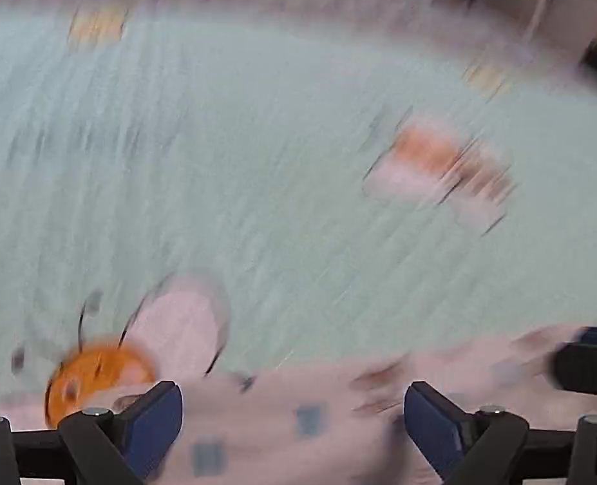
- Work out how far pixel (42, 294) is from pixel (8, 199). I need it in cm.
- 8.4 centimeters
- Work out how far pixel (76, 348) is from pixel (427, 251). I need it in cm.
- 20.8 centimeters
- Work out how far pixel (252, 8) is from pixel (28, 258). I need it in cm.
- 64.3 centimeters
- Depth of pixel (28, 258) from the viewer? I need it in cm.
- 21.6 centimeters
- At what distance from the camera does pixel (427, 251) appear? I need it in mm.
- 290 millimeters
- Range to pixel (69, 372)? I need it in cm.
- 17.5 centimeters
